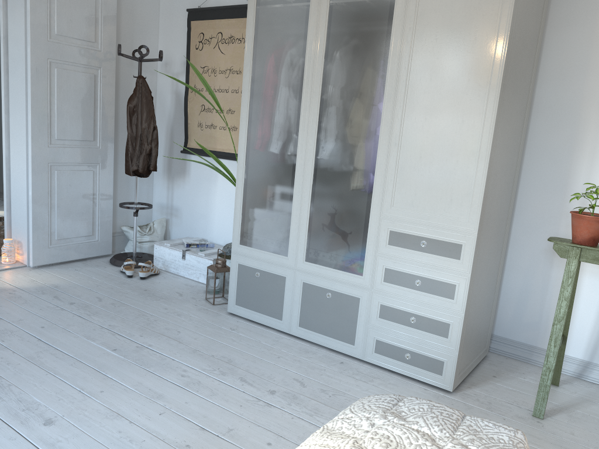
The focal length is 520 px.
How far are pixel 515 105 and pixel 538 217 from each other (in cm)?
70

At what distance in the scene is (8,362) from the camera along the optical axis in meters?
2.38

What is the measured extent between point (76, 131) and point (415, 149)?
2.63m

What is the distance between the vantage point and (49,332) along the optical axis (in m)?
2.73

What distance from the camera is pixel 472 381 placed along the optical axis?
2.61 meters

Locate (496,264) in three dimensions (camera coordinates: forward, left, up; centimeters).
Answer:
(274, -104, -16)

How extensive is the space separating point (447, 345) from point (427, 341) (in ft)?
0.31

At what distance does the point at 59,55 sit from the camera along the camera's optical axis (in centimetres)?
363

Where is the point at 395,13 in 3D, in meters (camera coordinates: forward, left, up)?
(2.41, -0.44, 1.03)

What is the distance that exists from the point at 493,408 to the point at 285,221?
11.6ft

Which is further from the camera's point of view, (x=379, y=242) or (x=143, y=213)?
(x=143, y=213)

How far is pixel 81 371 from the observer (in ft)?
7.71

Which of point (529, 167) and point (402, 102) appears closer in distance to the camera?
point (402, 102)

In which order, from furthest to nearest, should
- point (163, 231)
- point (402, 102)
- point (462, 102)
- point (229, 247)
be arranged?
point (163, 231) > point (229, 247) > point (402, 102) > point (462, 102)

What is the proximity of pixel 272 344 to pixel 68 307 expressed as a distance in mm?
1276

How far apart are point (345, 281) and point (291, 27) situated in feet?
13.6

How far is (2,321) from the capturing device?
281 cm

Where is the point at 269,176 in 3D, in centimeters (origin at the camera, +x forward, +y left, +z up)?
(593, 34, 66)

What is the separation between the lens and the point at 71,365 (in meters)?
2.40

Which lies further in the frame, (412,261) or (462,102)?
(412,261)

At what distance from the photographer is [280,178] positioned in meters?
5.46

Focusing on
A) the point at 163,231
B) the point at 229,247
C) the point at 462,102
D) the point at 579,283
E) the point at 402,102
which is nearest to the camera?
the point at 462,102

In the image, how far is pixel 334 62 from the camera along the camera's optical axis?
17.7 ft
